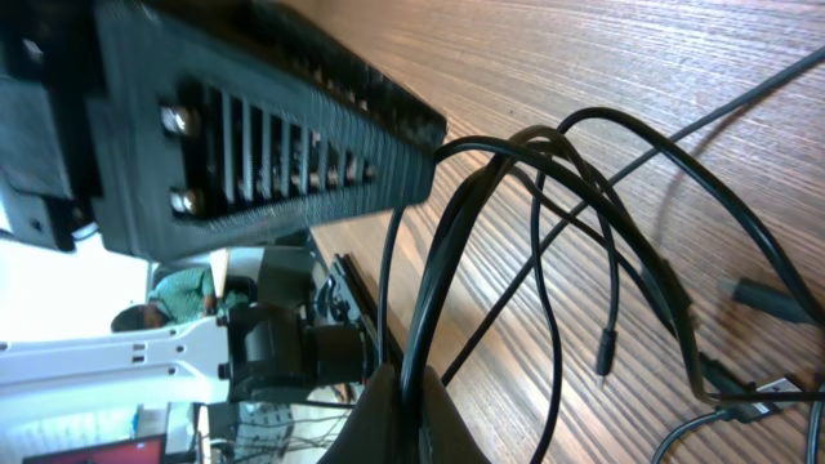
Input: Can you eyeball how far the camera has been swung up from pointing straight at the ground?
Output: about 57 deg
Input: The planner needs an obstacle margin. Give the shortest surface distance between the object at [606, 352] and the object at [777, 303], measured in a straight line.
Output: about 0.063 m
